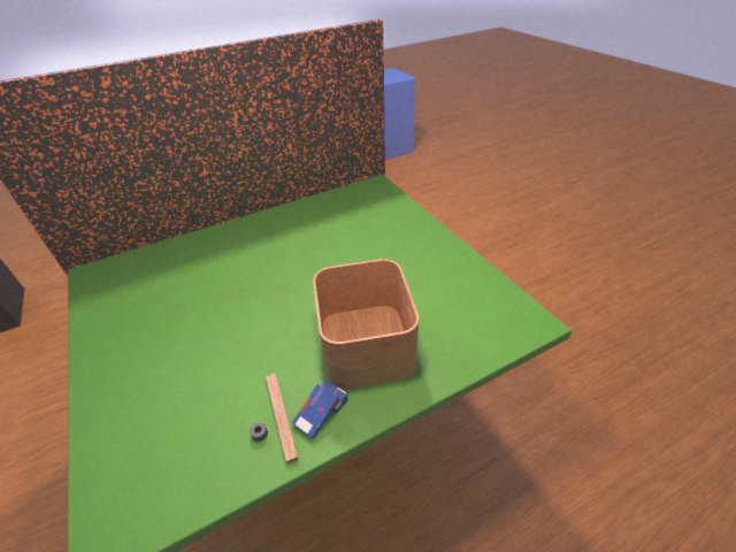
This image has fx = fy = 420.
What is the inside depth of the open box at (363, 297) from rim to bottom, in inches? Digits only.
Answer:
6
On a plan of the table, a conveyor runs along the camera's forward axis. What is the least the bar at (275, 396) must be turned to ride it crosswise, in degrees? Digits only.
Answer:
69
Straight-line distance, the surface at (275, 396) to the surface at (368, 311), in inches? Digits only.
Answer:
11
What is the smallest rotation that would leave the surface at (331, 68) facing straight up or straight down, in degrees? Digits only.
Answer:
90
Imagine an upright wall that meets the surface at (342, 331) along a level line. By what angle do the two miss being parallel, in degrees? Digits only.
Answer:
90
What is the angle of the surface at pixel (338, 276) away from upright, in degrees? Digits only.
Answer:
0
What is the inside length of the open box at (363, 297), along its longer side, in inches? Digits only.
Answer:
8
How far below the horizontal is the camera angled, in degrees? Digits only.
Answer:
42
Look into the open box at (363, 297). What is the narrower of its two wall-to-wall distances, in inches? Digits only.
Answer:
7
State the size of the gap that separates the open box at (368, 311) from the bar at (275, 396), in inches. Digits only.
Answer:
4
